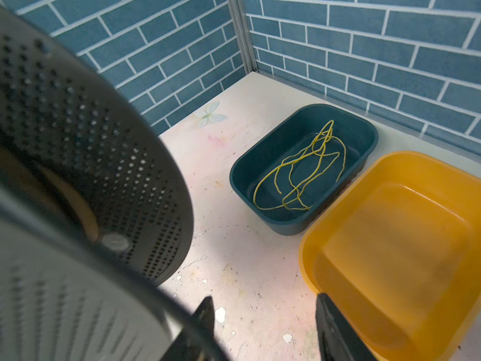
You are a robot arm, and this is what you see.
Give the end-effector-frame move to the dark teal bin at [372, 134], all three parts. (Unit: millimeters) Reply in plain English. 188 millimetres right, 11 millimetres up and 279 millimetres forward to reach the dark teal bin at [372, 134].
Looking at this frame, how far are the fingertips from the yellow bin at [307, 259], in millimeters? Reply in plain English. Approximately 186 millimetres.
